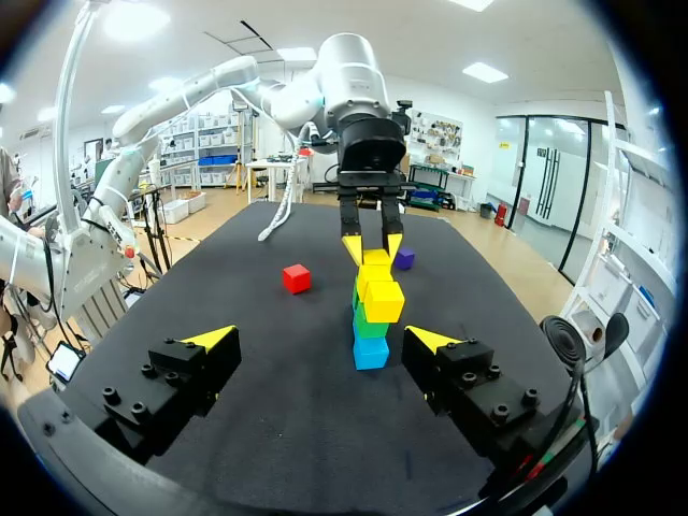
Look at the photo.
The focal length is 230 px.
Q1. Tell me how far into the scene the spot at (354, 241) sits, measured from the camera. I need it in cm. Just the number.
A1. 25.8

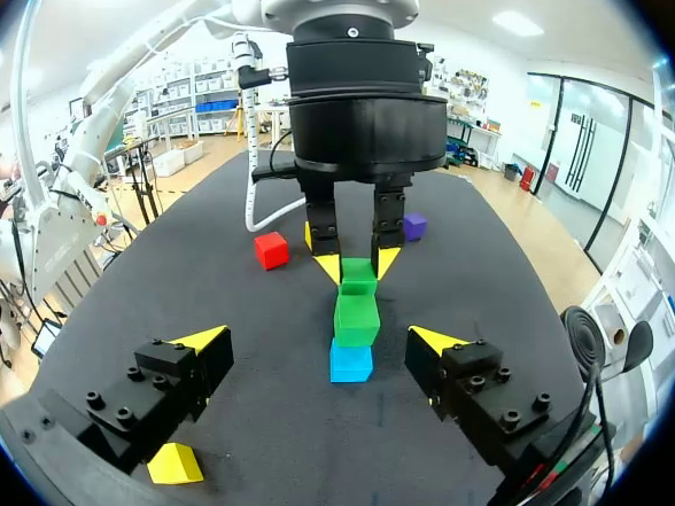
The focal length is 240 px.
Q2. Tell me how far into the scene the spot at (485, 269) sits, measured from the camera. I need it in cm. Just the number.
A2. 31.9

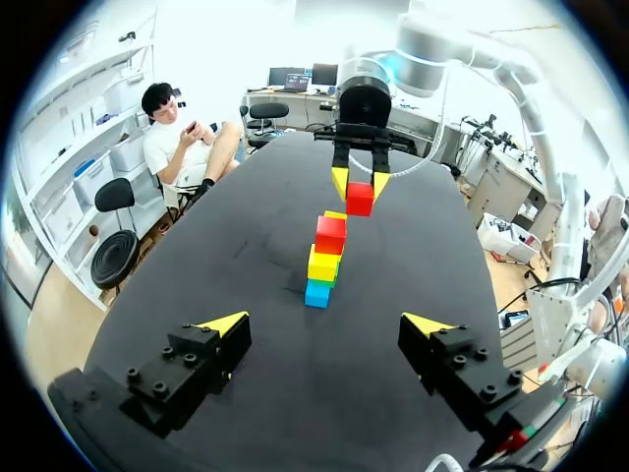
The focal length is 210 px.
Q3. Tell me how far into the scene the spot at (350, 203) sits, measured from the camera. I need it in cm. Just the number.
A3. 24.1

